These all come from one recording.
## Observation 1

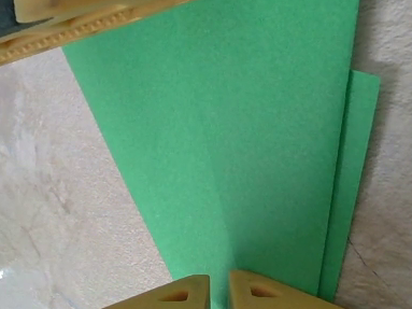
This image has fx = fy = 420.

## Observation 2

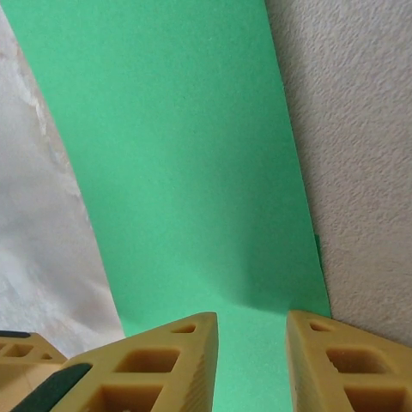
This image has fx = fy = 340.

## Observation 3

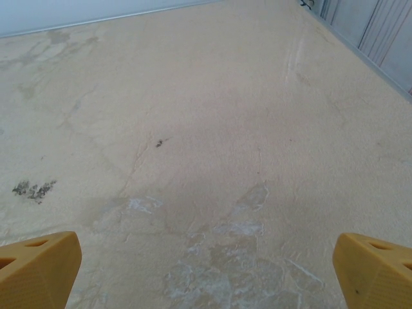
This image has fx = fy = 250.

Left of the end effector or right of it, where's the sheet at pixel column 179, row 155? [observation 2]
Left

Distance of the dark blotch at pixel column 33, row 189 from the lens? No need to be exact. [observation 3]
About 7 in

